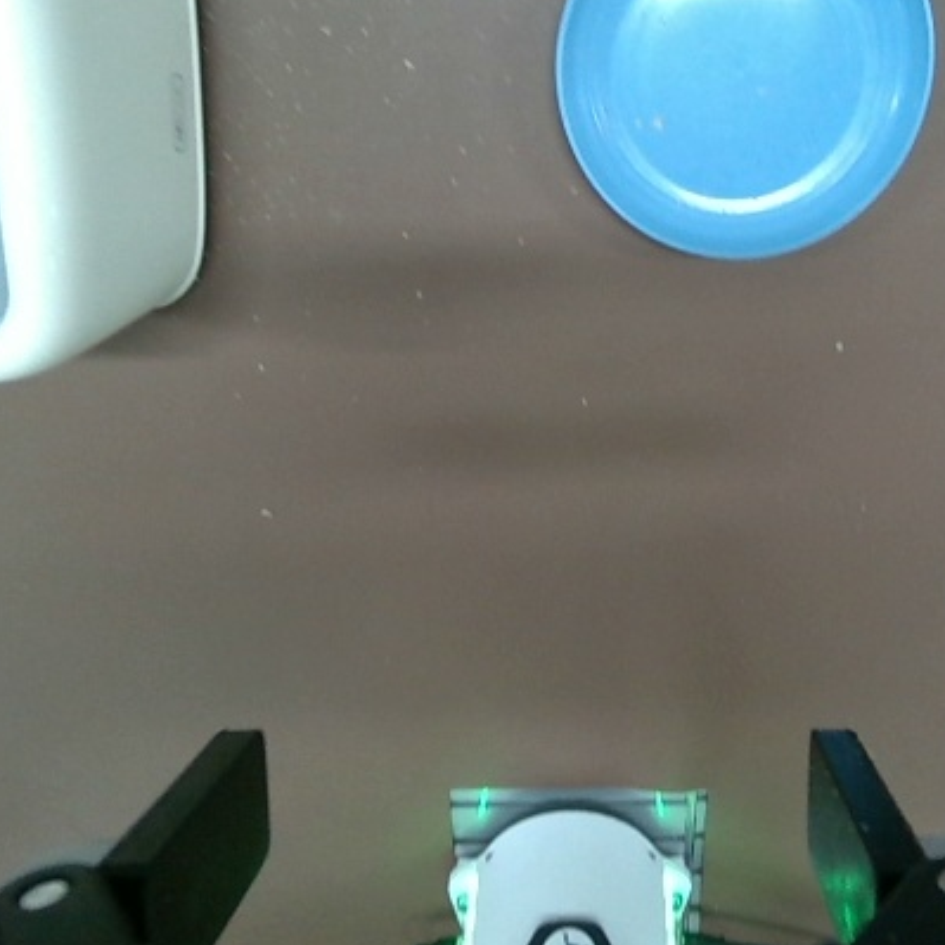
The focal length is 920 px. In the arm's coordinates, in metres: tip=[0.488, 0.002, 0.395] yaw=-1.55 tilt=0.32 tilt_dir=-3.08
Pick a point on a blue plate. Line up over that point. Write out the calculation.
Blue plate: pixel (747, 46)
Where the gripper would land: (570, 234)
Error right in the picture: about 0.098 m
Error up in the picture: about 0.101 m
Picture right, in the arm's axes = (cos(yaw), sin(yaw)) = (cos(-1.55), sin(-1.55)) = (0.021, -1.000)
Picture up, in the arm's axes = (-sin(yaw), cos(yaw)) = (1.000, 0.021)
Move = error right * picture right + error up * picture up = 0.098 * (0.021, -1.000) + 0.101 * (1.000, 0.021) = (0.103, -0.096) m
Goal = tip + move = (0.488, 0.002) + (0.103, -0.096) = (0.591, -0.094) m
Length of the move = sqrt(0.103^2 + (-0.096)^2) = 0.141 m
Lined up before moving (within 0.02 m)? 0.141 >= 0.02, so no
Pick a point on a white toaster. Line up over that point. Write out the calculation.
White toaster: pixel (20, 88)
Where the gripper would land: (570, 234)
Error right in the picture: about -0.202 m
Error up in the picture: about 0.099 m
Picture right, in the arm's axes = (cos(yaw), sin(yaw)) = (cos(-1.55), sin(-1.55)) = (0.021, -1.000)
Picture up, in the arm's axes = (-sin(yaw), cos(yaw)) = (1.000, 0.021)
Move = error right * picture right + error up * picture up = -0.202 * (0.021, -1.000) + 0.099 * (1.000, 0.021) = (0.095, 0.204) m
Goal = tip + move = (0.488, 0.002) + (0.095, 0.204) = (0.583, 0.206) m
Length of the move = sqrt(0.095^2 + 0.204^2) = 0.225 m
Lined up before moving (within 0.02 m)? 0.225 >= 0.02, so no
